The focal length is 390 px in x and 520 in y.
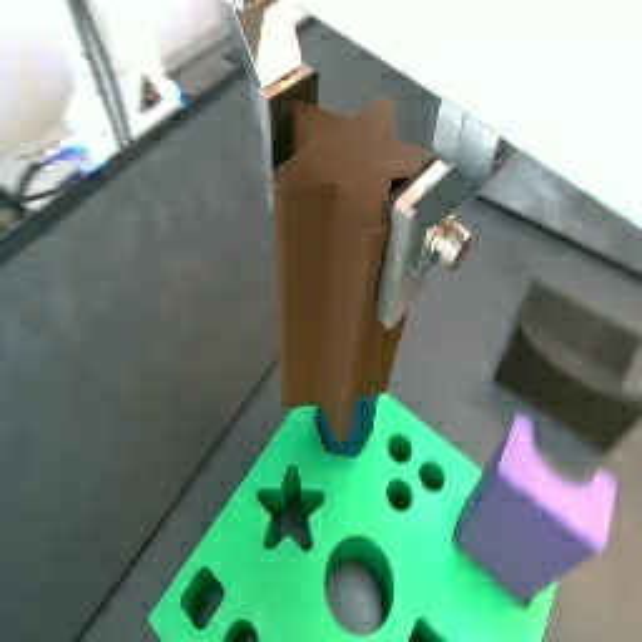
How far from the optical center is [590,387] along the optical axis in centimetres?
36.7

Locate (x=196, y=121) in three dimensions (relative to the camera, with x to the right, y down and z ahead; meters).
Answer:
(-0.121, -0.158, 0.406)

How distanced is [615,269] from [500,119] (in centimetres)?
58.6

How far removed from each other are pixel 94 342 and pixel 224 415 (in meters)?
0.13

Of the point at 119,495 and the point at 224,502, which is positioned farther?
the point at 224,502

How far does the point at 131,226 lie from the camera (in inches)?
14.19

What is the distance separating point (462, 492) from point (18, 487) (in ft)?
1.16

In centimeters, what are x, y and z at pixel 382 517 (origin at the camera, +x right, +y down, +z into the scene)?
(5.6, 11.8, 31.8)

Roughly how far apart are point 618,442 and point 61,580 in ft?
1.68

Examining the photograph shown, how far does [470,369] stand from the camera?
0.45 m

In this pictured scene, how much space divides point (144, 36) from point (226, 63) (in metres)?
0.53

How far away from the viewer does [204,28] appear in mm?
950

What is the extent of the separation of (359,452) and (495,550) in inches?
4.60

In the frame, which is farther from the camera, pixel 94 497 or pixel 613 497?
pixel 94 497

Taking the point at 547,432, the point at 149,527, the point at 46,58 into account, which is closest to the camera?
the point at 149,527

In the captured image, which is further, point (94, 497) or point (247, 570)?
point (94, 497)

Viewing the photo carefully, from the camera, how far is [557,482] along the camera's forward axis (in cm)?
22.6

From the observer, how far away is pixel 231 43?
0.98 meters

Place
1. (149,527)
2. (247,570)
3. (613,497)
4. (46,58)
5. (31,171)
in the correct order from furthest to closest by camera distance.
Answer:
(46,58)
(31,171)
(149,527)
(247,570)
(613,497)

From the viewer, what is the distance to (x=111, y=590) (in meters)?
0.34

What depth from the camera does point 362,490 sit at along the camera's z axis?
0.33 meters

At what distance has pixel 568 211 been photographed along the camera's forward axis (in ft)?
1.77

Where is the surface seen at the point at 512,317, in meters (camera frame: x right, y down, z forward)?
(0.247, -0.006, 0.485)
